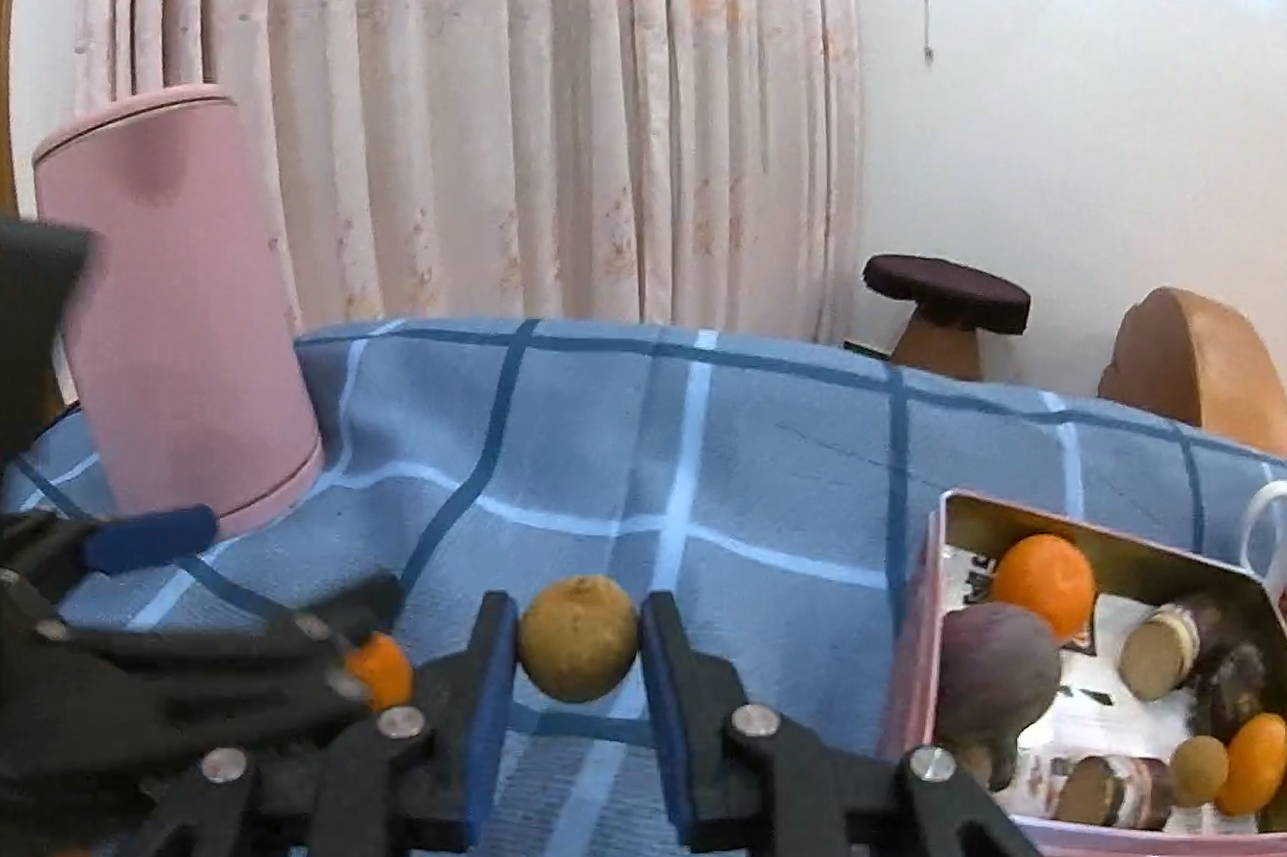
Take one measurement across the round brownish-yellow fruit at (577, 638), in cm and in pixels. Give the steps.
True size ≈ 2.6 cm
Edges: (577, 575), (577, 702)
Apparent size = 702 - 575 = 127 px
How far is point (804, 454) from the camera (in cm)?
26.8
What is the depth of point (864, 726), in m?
0.168
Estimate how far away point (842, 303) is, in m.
2.275
